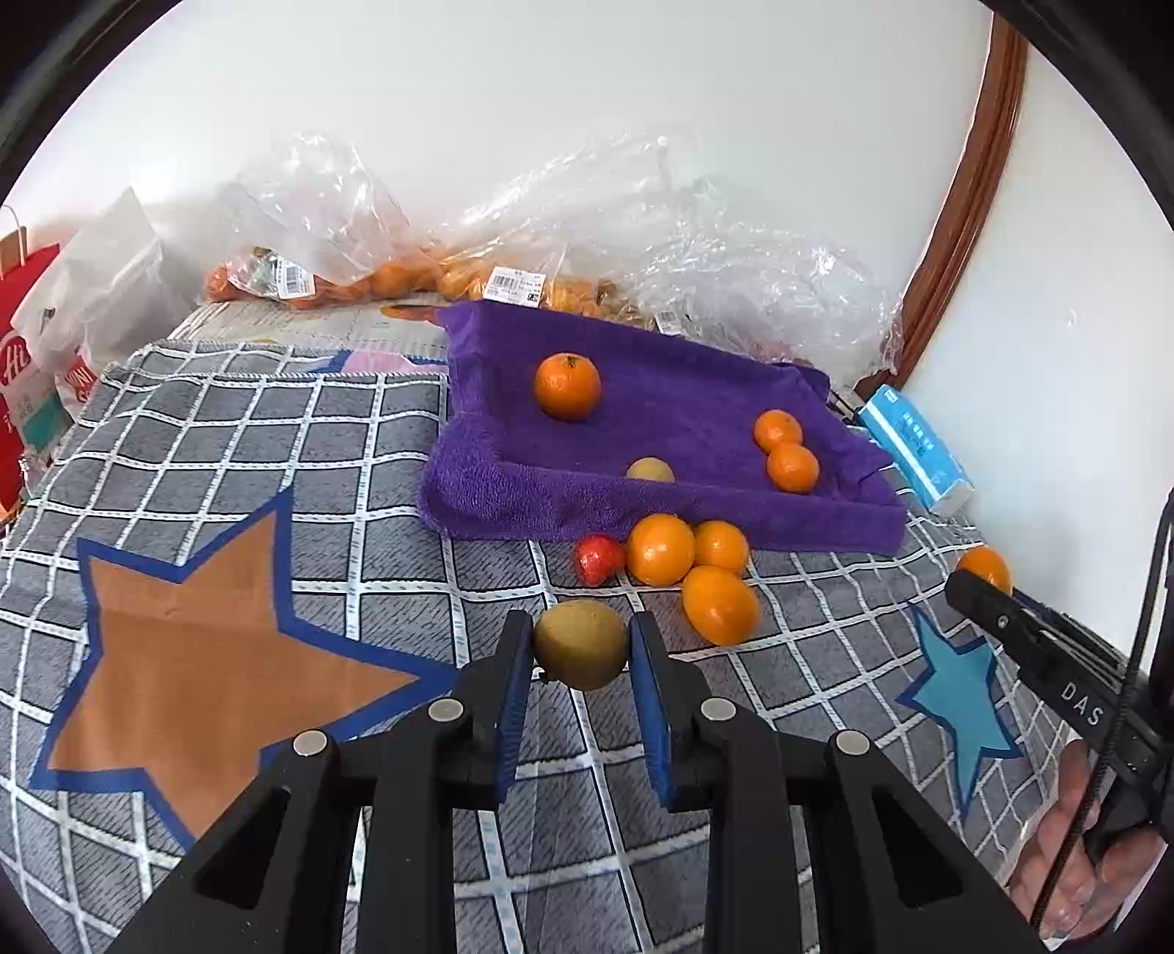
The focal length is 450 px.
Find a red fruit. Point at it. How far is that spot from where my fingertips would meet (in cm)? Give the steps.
Where the fingertips would meet: pixel (578, 628), depth: about 13.1 cm
Red fruit: pixel (596, 555), depth: about 19.3 cm
Ahead = object depth - fingertip depth = 19.3 - 13.1 = 6.2 cm
Right of the fingertips: about 0.8 cm
Down from the fingertips: about -1.6 cm
Straight-line distance = sqrt(ahead^2 + right^2 + down^2) = sqrt(6.2^2 + 0.8^2 + (-1.6)^2) = 6.5 cm
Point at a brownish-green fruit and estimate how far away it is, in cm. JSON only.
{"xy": [580, 637], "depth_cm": 10.8}
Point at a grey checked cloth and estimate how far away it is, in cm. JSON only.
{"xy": [328, 435], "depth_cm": 21.9}
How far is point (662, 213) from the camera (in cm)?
40.4
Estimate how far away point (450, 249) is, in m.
0.376
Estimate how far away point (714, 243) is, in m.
0.383
